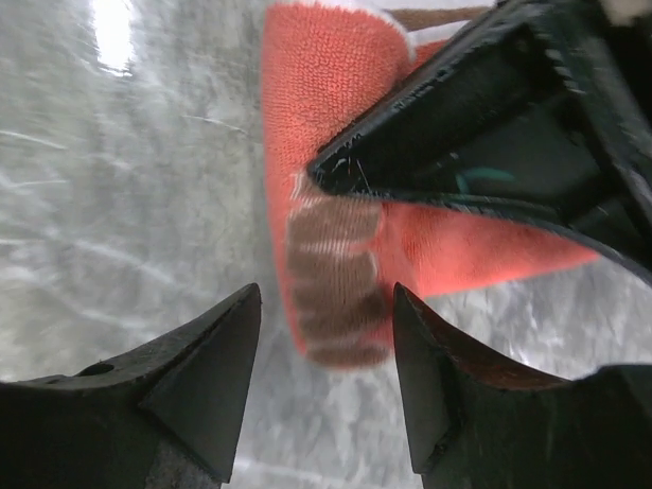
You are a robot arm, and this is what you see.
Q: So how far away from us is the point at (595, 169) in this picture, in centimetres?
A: Estimated at 11.4 cm.
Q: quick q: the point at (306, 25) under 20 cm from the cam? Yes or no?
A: yes
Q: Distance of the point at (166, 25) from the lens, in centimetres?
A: 15.6 cm.
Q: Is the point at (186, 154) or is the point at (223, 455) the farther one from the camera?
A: The point at (186, 154) is further away.
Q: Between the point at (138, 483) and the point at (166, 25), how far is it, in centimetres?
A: approx 15.1 cm
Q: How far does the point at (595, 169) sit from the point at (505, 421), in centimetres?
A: I'd say 9.6 cm.
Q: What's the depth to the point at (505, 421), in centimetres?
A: 4.8 cm.
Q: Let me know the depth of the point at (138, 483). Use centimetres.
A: 6.8 cm or so.
